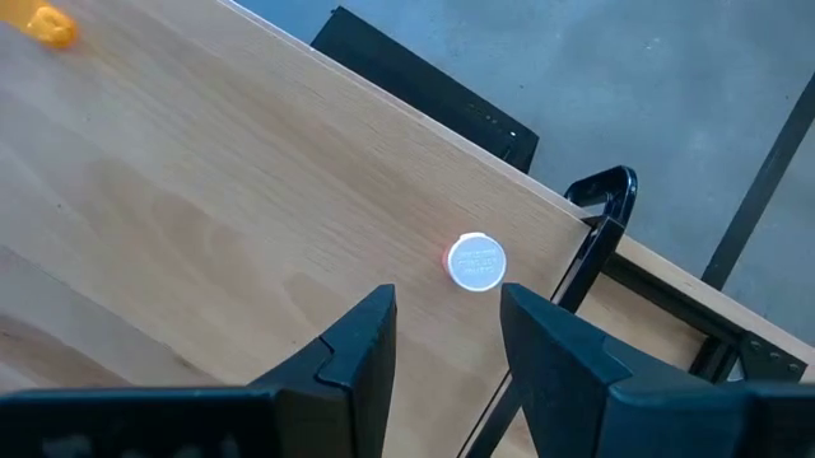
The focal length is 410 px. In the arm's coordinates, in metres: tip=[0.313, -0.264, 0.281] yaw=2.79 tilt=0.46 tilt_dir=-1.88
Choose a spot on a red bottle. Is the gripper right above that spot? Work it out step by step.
Red bottle: pixel (478, 265)
Spot straight below the gripper: (436, 283)
Offset right in the image ≈ 0.016 m
Offset up in the image ≈ 0.010 m
Image right, in the arm's axes = (cos(yaw), sin(yaw)) = (cos(2.79), sin(2.79)) = (-0.939, 0.344)
Image up, in the arm's axes = (-sin(yaw), cos(yaw)) = (-0.344, -0.939)
Move = offset right × image right + offset up × image up = 0.016 × (-0.939, 0.344) + 0.010 × (-0.344, -0.939) = (-0.018, -0.004) m
New position = tip + move = (0.313, -0.264) + (-0.018, -0.004) = (0.295, -0.268) m
Length of the move = √((-0.018)² + (-0.004)²) = 0.018 m
Lined up (within 0.02 m)? 0.018 < 0.02, so yes
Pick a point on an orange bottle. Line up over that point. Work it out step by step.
Orange bottle: pixel (52, 26)
Spot straight below the gripper: (436, 283)
Offset right in the image ≈ -0.228 m
Offset up in the image ≈ 0.150 m
Image right, in the arm's axes = (cos(yaw), sin(yaw)) = (cos(2.79), sin(2.79)) = (-0.939, 0.344)
Image up, in the arm's axes = (-sin(yaw), cos(yaw)) = (-0.344, -0.939)
Move = offset right × image right + offset up × image up = -0.228 × (-0.939, 0.344) + 0.150 × (-0.344, -0.939) = (0.162, -0.219) m
New position = tip + move = (0.313, -0.264) + (0.162, -0.219) = (0.475, -0.483) m
Length of the move = √(0.162² + (-0.219)²) = 0.272 m
Lined up before moving (within 0.02 m)? 0.272 ≥ 0.02, so no
